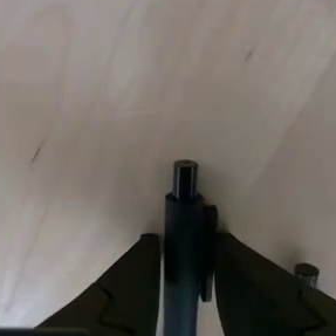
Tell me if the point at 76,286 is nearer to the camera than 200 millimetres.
yes
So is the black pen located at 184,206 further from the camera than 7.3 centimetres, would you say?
yes
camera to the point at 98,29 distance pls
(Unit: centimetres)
8.3 centimetres
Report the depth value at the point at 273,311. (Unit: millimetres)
63 millimetres
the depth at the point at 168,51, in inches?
3.3 inches
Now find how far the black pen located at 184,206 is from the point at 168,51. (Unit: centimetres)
3.6 centimetres
